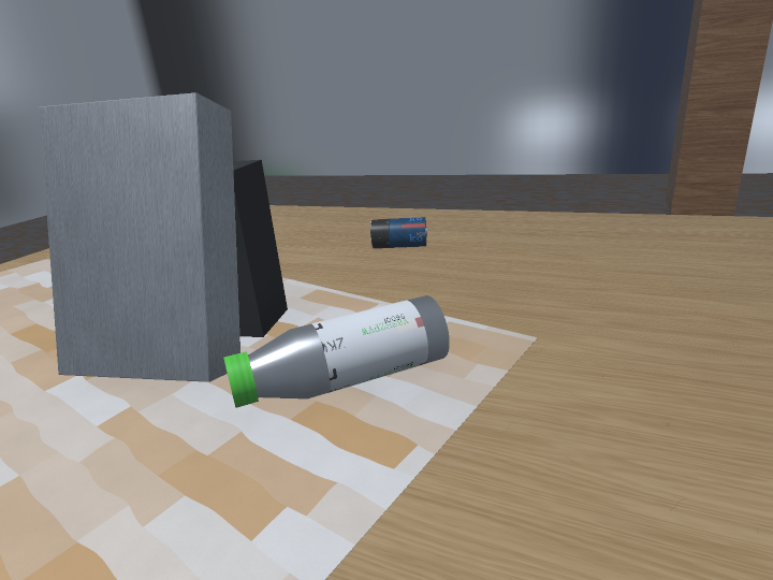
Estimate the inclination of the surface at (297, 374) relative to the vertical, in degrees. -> 13 deg
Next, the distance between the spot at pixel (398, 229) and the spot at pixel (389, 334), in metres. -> 0.26 metres
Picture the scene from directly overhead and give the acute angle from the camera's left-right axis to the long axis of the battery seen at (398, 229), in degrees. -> 6 deg
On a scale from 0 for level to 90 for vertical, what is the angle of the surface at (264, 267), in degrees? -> 90 deg
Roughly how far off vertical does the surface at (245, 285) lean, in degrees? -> 0 deg
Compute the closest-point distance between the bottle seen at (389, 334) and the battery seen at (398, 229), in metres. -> 0.21 metres
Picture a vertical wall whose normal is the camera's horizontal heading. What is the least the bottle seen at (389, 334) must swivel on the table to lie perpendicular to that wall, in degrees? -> 69 deg
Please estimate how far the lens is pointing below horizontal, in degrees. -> 23 deg
